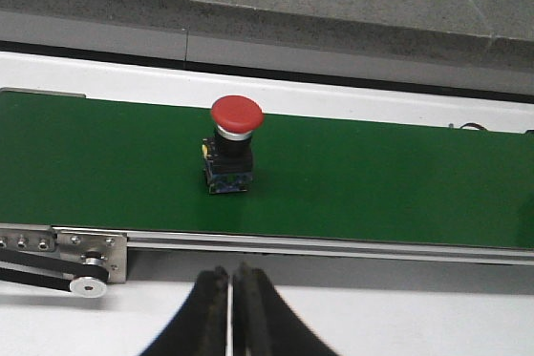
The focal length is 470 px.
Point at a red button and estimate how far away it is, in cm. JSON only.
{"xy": [238, 114], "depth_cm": 32.9}
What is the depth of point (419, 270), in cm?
44.5
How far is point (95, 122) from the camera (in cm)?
41.6
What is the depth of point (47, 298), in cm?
37.5
